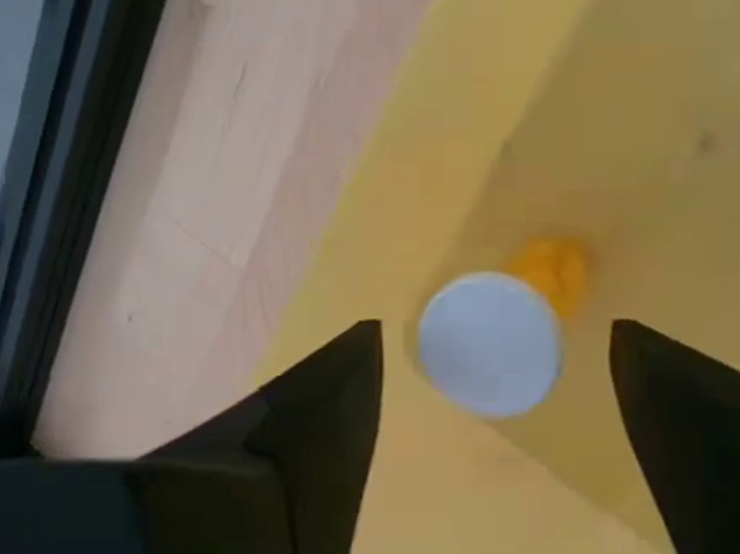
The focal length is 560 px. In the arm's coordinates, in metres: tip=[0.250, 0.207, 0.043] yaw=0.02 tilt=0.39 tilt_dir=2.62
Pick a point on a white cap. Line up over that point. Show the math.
White cap: pixel (488, 325)
Going straight down, the gripper lands at: (500, 347)
Offset right in the picture ≈ 0.001 m
Offset up in the picture ≈ 0.008 m
Picture right, in the arm's axes = (cos(yaw), sin(yaw)) = (cos(0.02), sin(0.02)) = (1.000, 0.020)
Picture up, in the arm's axes = (-sin(yaw), cos(yaw)) = (-0.020, 1.000)
Move = offset right * picture right + offset up * picture up = 0.001 * (1.000, 0.020) + 0.008 * (-0.020, 1.000) = (0.001, 0.008) m
Target = tip + move = (0.250, 0.207) + (0.001, 0.008) = (0.251, 0.215) m
Length of the move = sqrt(0.001^2 + 0.008^2) = 0.008 m
Lined up before the move (within 0.02 m)? 0.008 < 0.02, so yes
